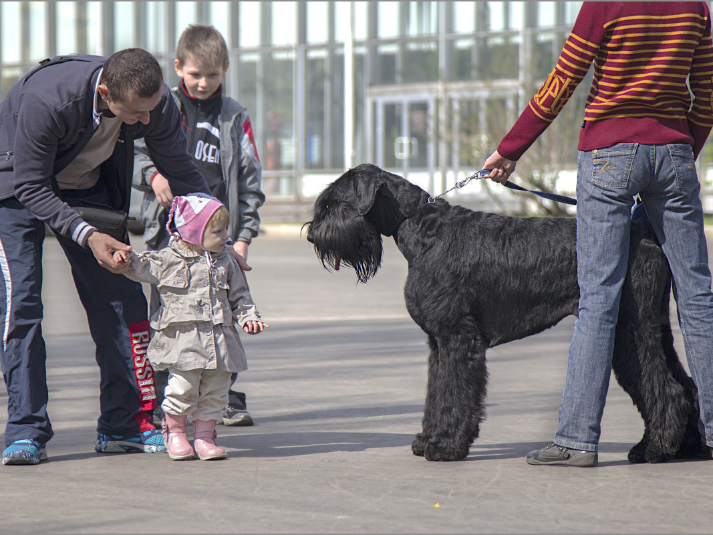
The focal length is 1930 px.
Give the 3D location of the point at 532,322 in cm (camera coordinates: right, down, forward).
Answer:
(76, 24, 833)

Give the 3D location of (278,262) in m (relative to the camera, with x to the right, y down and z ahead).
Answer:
(-1.22, -0.08, 30.27)

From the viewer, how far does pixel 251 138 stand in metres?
10.6

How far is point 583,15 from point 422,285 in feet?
4.75

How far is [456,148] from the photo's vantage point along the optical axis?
49863mm

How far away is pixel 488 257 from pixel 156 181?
210 cm

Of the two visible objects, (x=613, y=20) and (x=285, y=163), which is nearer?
(x=613, y=20)

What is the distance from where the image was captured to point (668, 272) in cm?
803

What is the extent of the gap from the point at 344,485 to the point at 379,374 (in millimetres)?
5262

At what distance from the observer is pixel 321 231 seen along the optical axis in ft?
29.0

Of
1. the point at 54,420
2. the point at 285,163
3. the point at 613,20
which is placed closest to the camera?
the point at 613,20

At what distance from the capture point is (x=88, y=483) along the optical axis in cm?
756

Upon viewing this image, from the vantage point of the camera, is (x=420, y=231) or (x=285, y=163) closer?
(x=420, y=231)

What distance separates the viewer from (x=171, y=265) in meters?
8.30

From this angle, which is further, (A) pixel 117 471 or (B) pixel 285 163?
(B) pixel 285 163

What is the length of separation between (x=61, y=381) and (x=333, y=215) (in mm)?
3825

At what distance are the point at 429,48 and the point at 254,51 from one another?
26.3 ft

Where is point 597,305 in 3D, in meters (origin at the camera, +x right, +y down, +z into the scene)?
(0.97, 0.15, 7.73)

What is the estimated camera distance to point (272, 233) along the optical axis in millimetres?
46604

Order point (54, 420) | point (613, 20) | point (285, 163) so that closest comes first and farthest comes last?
point (613, 20) → point (54, 420) → point (285, 163)

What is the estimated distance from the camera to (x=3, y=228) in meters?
8.26

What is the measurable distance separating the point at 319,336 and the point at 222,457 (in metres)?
7.35

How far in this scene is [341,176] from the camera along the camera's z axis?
8914 millimetres
